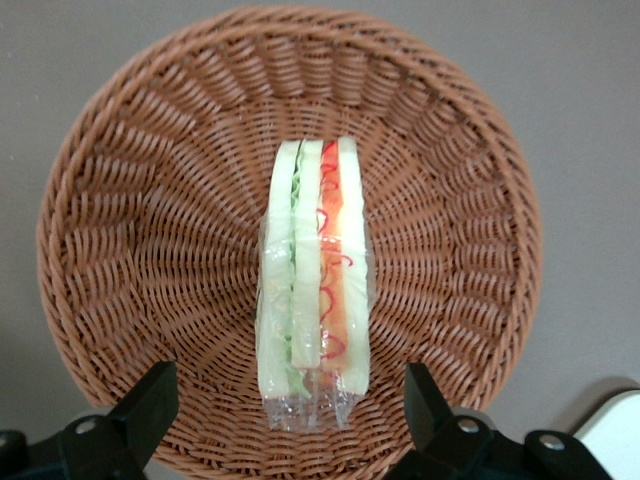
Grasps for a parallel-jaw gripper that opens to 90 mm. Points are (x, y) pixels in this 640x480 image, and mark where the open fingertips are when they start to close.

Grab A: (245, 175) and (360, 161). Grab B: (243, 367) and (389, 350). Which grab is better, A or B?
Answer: B

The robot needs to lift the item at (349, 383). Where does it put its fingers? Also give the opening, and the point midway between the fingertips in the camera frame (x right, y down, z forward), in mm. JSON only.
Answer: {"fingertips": [[244, 349], [385, 337]], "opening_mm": 66, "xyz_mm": [-3, 46, 182]}

